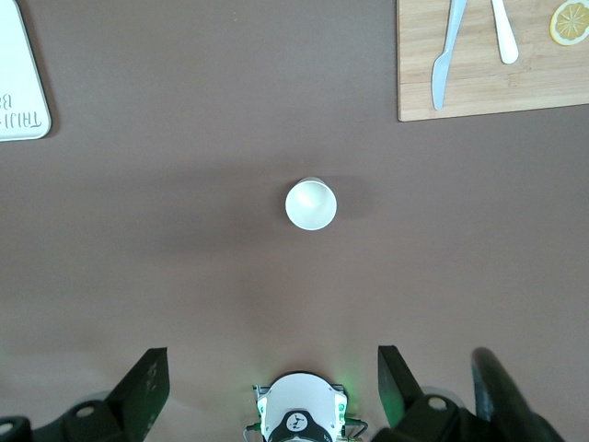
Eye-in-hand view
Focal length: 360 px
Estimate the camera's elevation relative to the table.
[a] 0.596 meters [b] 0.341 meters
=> a
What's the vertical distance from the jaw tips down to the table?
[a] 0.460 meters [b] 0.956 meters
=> a
